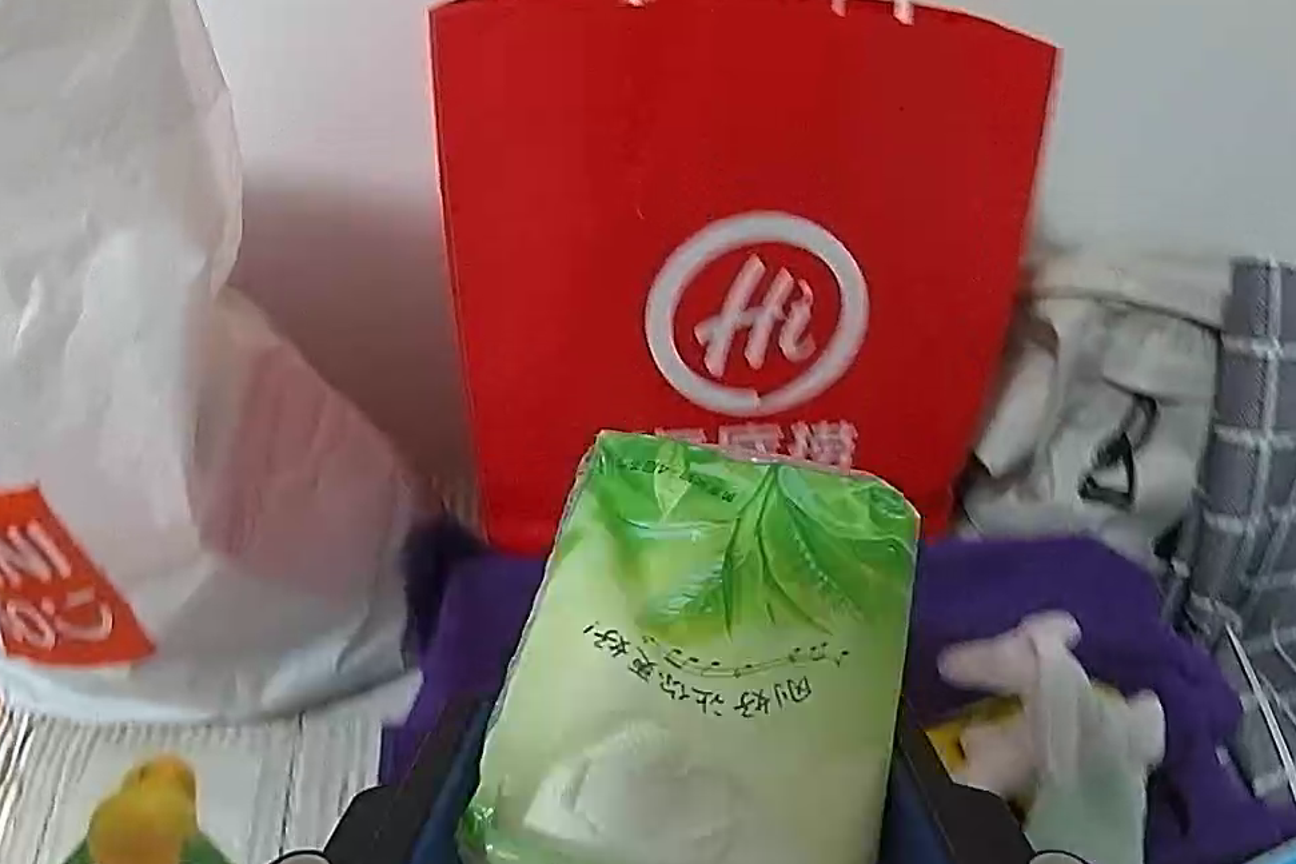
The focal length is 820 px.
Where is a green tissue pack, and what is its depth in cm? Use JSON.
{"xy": [698, 728], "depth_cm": 10.1}
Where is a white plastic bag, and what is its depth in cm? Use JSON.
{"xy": [24, 327], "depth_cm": 17.0}
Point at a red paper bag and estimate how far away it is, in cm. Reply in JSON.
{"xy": [745, 247], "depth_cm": 28.3}
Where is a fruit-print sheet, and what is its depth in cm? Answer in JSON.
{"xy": [184, 821], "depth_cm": 28.3}
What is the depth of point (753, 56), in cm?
23.9
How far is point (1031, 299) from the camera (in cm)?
36.5
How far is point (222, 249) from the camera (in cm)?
21.5
